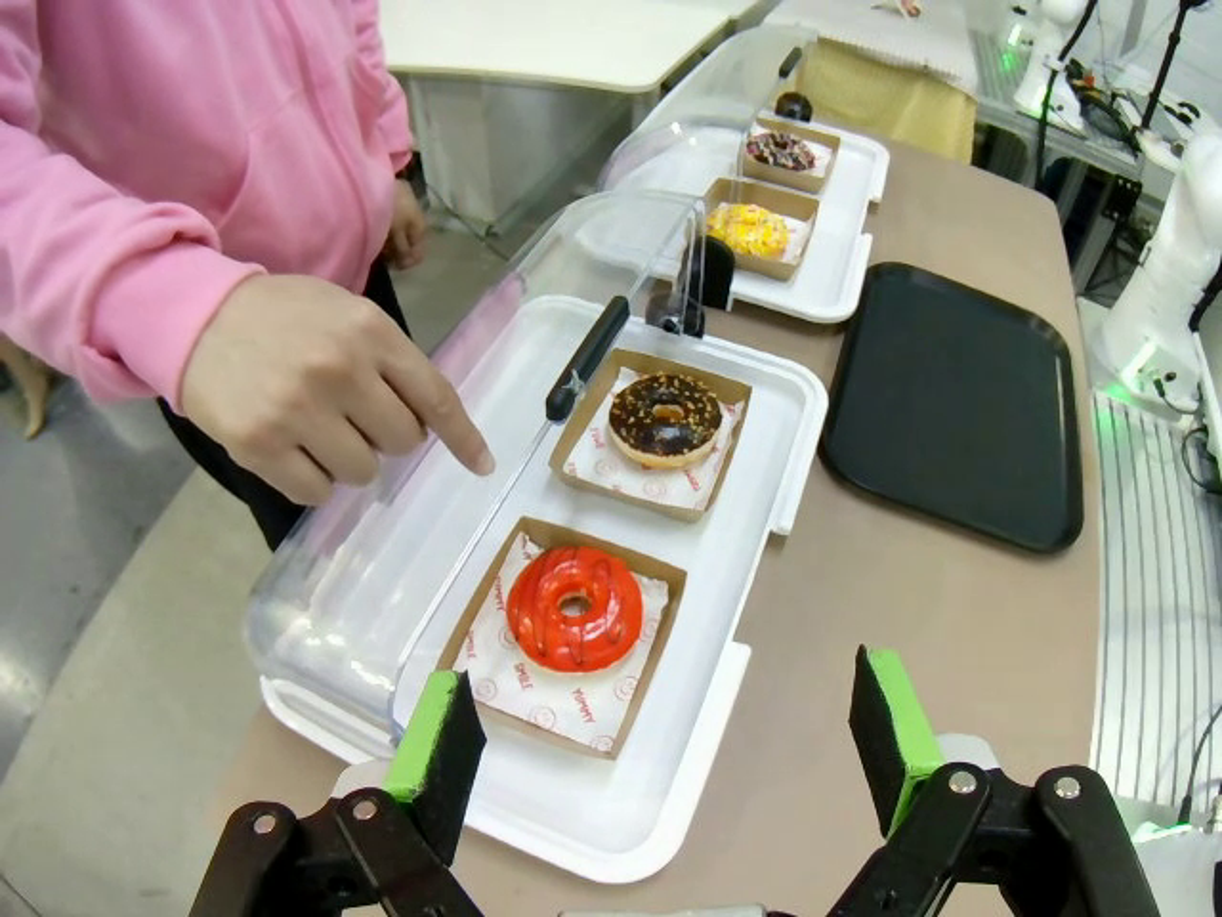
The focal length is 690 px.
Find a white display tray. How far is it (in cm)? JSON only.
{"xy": [604, 820], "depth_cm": 40.7}
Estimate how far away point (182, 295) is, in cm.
26.5
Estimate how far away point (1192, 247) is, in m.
0.674
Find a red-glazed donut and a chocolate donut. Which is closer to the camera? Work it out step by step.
Red-glazed donut: pixel (587, 640), depth ≈ 44.2 cm
Chocolate donut: pixel (669, 415), depth ≈ 57.2 cm
Depths: 44.2 < 57.2
Answer: red-glazed donut
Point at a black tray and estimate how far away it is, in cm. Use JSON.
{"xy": [951, 419], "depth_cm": 61.0}
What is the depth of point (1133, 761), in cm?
54.3
